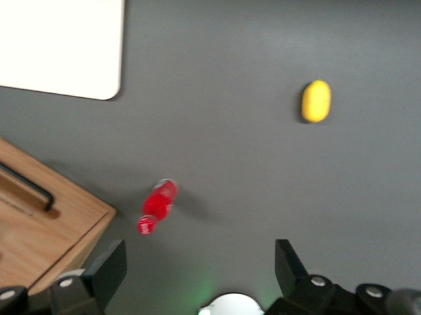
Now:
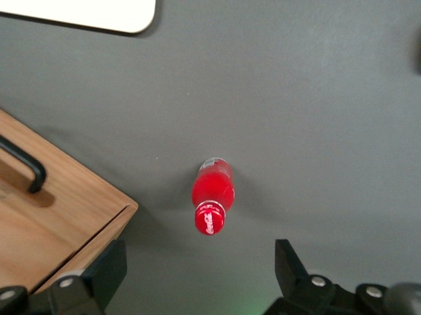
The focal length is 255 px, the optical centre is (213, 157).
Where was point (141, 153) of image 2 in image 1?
[116, 176]
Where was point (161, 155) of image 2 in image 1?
[129, 177]
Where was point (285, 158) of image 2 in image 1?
[213, 178]
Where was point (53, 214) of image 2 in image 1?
[59, 222]
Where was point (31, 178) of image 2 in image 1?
[45, 202]
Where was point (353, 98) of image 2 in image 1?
[257, 138]
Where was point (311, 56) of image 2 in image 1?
[226, 111]
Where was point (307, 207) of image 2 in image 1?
[231, 210]
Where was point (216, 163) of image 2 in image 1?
[164, 184]
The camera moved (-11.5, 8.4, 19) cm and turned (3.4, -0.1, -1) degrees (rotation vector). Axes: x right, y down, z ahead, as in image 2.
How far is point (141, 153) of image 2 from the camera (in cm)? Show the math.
Match in image 1: (116, 176)
Lens distortion: small
Without the rotation = (116, 176) rotated by (-3.4, 0.1, 1) degrees = (115, 190)
Disparity in y = 190 - 153 = 37 px
Pixels from centre = 190 - 157 = 33 px
Depth = (focal length · move down - pixels from centre · move ahead) / disparity = (255 · 8.4 - 33 · 19) / 37 = (2142 - 627) / 37 = 1515 / 37 = 40.9 cm
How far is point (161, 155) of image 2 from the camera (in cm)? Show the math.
Match in image 1: (129, 177)
Lens distortion: small
Without the rotation = (129, 177) rotated by (-3.4, 0.1, 1) degrees = (128, 191)
Disparity in y = 191 - 155 = 36 px
Pixels from centre = 191 - 157 = 34 px
Depth = (focal length · move down - pixels from centre · move ahead) / disparity = (255 · 8.4 - 34 · 19) / 36 = (2142 - 646) / 36 = 1496 / 36 = 41.6 cm
